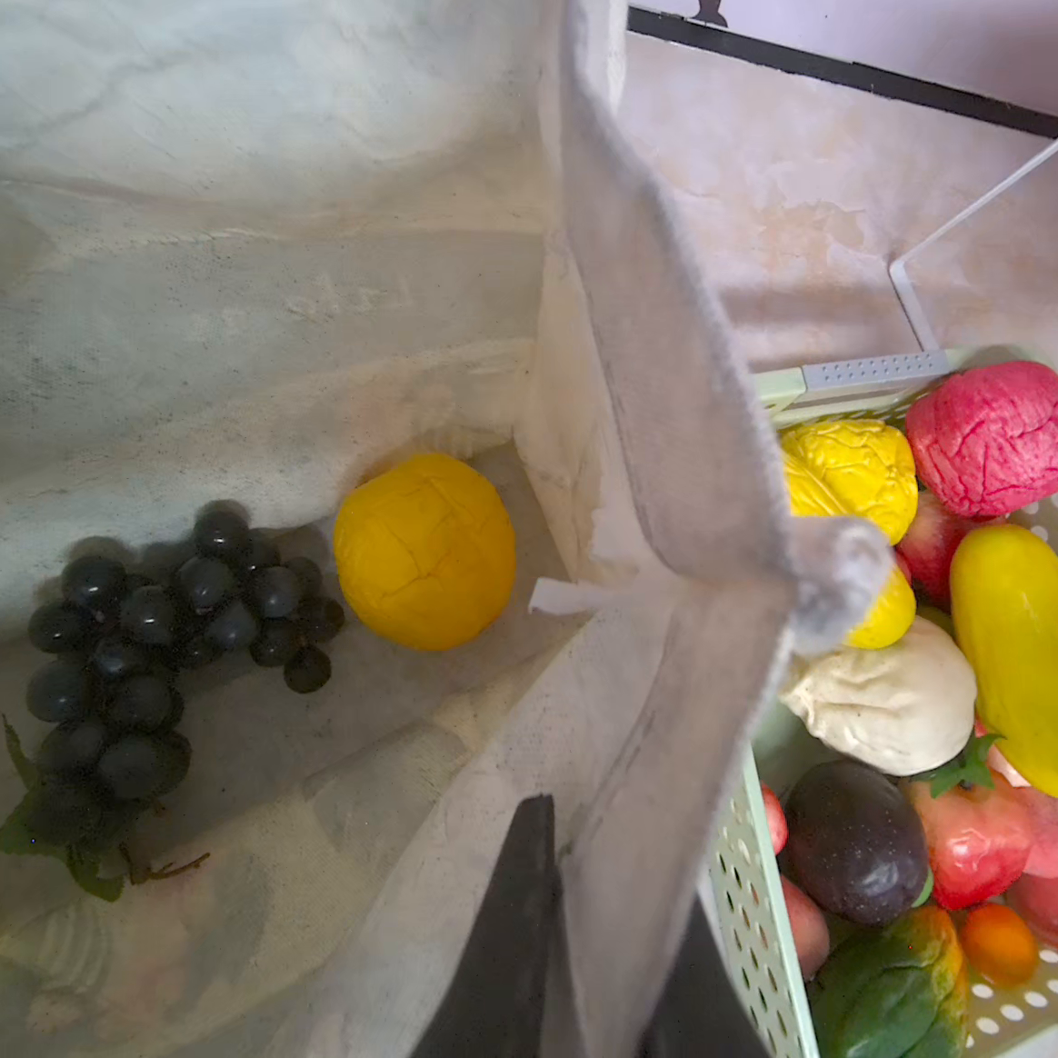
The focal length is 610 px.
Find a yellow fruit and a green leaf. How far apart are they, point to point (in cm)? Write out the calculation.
Yellow fruit: at (424, 544), depth ≈ 22.2 cm
Green leaf: at (12, 742), depth ≈ 22.8 cm
Gap in the image plane ≈ 17.1 cm
Depth gap = 22.8 − 22.2 = 0.6 cm
Total distance = √(gap in the image plane² + depth gap²) = √(17.1² + 0.6²) = 17.1 cm
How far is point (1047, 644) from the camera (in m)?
0.26
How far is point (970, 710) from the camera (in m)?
0.27
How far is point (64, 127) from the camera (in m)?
0.12
